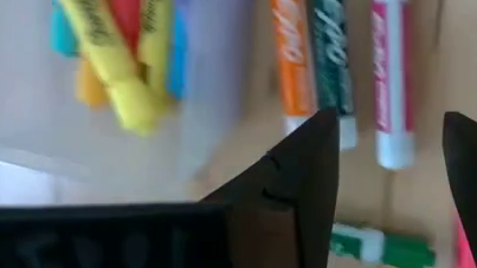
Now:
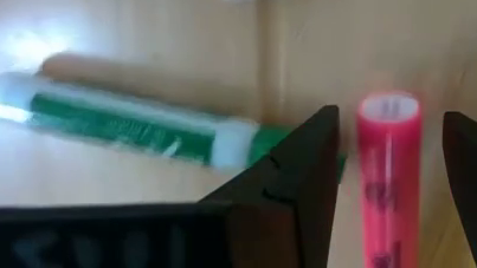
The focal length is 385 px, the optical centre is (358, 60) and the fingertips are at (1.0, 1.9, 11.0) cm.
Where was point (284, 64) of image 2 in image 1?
[399, 197]
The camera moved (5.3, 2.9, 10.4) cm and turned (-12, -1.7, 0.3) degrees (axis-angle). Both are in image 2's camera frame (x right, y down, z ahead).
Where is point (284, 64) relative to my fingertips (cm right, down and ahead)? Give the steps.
Same point in image 1: (399, 197)
Lens distortion: small
Corrected for the turn = (399, 197) rotated by (12, 1.7, -0.3) degrees = (409, 111)
Shift in x = 409 − 284 = 125 px
Pixels from centre = 409 − 358 = 51 px
Depth = (focal length × move right − pixels from centre × move ahead) ÷ shift = (385 × 5.3 − 51 × 10.4) ÷ 125 = (2040.5 − 530.4) ÷ 125 = 1510.1 ÷ 125 = 12.1 cm
Right of the camera = (x − centre x) × depth ÷ focal length = (284 − 358) × 12.1 ÷ 385 = -2.3 cm
Down from the camera = (y − centre y) × depth ÷ focal length = (64 − 60) × 12.1 ÷ 385 = 0.1 cm
Offset = (right, down, depth) − fingertips = (-2.3, 0.1, 12.1) − (1.0, 1.9, 11.0) = (-3.3, -1.8, 1.1) cm
Between the fingers? no
